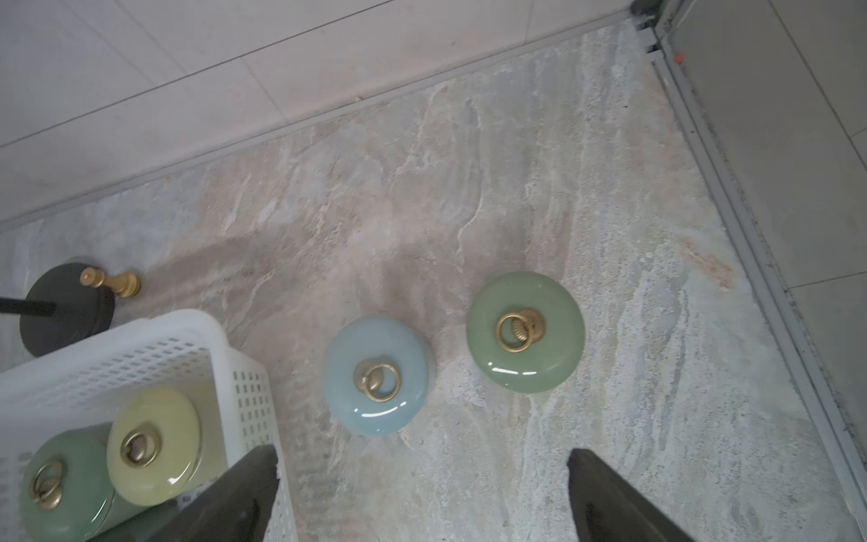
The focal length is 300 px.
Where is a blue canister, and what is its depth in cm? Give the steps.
Location: (380, 356)
Opposite edges: (325, 368), (430, 384)
Size in pixels = sqrt((430 - 325)**2 + (384 - 368)**2) = 106 px
Actual size ~ 7.9 cm
Depth = focal length * actual size / size in pixels = 300 * 7.9 / 106 = 22.4 cm
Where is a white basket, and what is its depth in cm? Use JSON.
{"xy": [70, 390], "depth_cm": 26.0}
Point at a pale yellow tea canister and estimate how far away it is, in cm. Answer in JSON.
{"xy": [164, 450], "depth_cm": 22.1}
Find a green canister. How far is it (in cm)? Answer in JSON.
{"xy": [70, 503], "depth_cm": 23.4}
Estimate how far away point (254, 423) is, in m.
0.256
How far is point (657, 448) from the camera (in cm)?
26.1
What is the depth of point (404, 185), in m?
0.347
